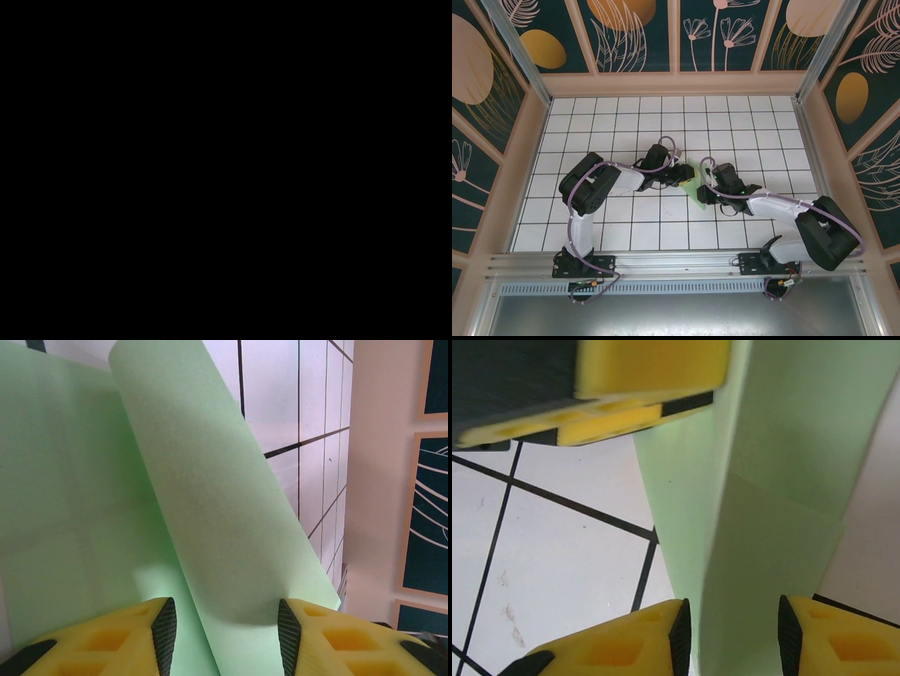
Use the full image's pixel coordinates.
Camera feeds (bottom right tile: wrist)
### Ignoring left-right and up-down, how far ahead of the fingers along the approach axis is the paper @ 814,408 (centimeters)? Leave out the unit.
4.9

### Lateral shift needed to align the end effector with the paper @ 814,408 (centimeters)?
right by 2.8

